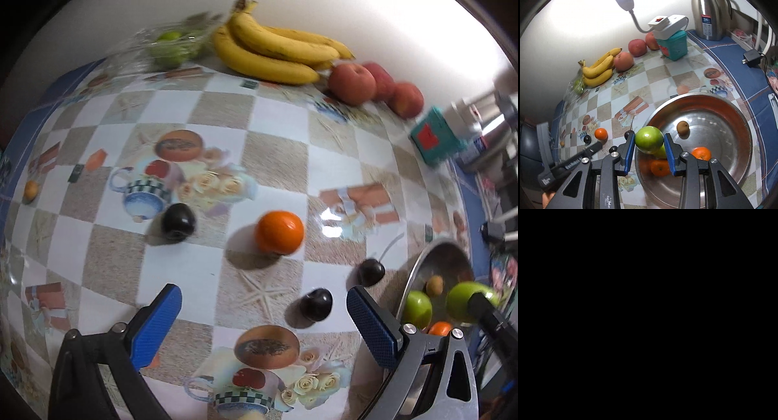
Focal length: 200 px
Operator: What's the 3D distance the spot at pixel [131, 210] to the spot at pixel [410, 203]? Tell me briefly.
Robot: Around 31.4 centimetres.
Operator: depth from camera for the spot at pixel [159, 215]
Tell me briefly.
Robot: Estimated at 15.4 centimetres.
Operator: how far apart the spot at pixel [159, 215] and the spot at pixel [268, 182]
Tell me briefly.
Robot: Looks like 10.2 centimetres.
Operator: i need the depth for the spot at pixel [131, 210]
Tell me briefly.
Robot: Estimated at 15.1 centimetres.
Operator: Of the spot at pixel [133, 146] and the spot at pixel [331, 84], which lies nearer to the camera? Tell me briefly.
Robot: The spot at pixel [133, 146], I think.
